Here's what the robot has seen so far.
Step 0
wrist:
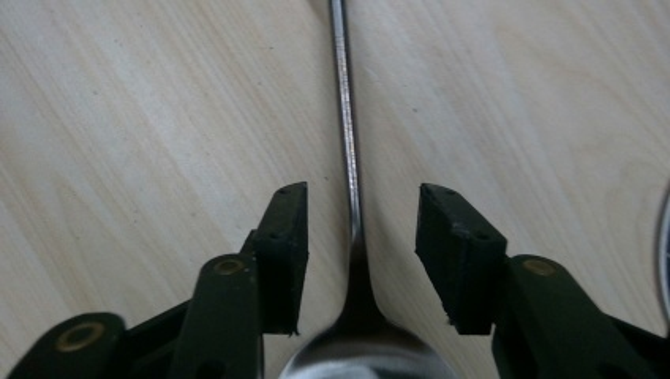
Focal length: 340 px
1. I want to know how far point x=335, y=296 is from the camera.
0.134 m
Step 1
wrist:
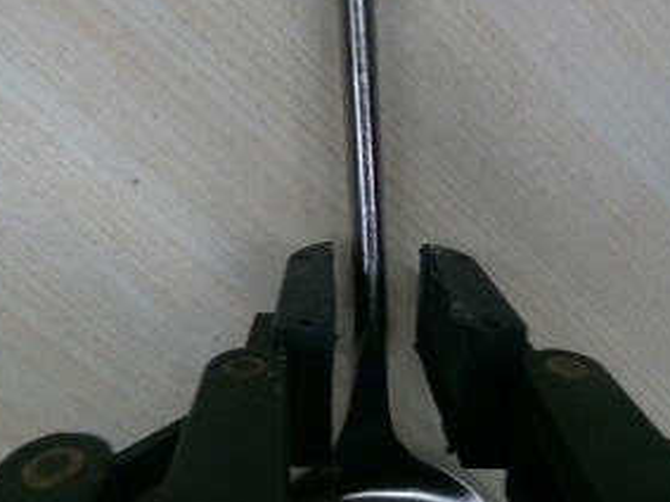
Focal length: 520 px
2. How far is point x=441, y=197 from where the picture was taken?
0.117 m
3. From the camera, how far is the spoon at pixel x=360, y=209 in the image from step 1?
0.091 m
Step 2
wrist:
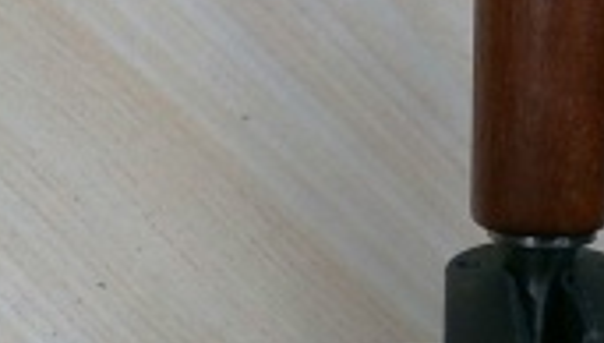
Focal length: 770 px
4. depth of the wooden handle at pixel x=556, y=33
0.081 m
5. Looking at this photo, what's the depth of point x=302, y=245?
0.158 m
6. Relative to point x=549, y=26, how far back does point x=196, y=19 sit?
0.088 m
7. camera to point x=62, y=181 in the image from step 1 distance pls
0.108 m
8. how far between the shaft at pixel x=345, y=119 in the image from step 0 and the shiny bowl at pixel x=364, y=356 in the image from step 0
0.087 m
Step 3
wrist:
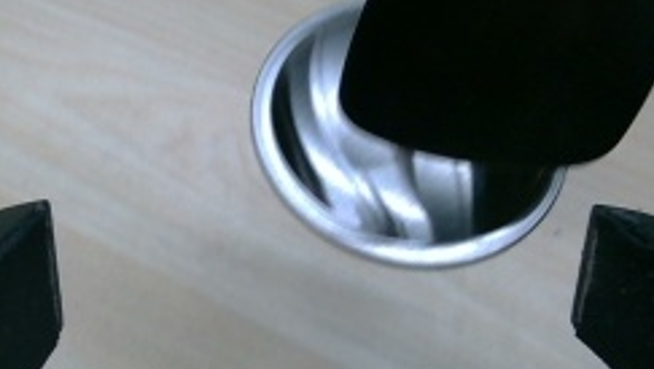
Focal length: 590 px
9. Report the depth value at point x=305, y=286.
0.240 m
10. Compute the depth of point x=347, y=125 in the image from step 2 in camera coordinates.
0.163 m
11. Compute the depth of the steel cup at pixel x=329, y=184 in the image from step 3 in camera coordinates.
0.259 m
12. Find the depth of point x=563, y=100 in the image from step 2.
0.082 m
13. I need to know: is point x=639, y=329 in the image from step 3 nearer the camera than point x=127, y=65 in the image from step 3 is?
yes
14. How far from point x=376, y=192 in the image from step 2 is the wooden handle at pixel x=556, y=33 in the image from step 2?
0.082 m
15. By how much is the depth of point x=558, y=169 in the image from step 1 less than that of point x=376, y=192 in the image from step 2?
0.040 m
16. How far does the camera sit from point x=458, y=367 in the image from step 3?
0.235 m
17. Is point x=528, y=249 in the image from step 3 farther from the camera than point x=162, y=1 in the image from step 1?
yes
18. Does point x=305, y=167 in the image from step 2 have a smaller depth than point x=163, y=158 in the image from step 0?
no
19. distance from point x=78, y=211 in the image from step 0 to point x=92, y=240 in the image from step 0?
0.013 m
